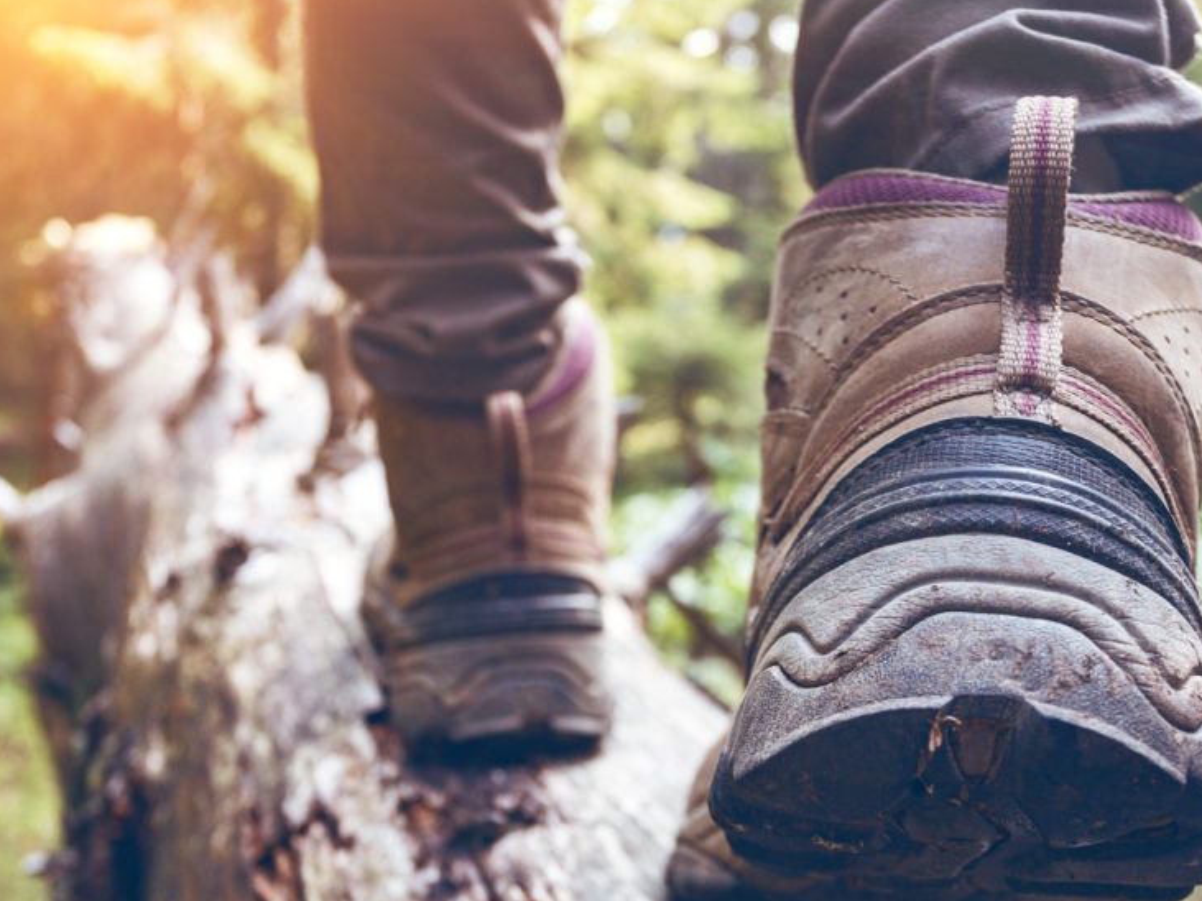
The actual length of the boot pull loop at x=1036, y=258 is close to 59 millimeters.
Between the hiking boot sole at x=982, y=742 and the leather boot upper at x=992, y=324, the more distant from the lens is the leather boot upper.
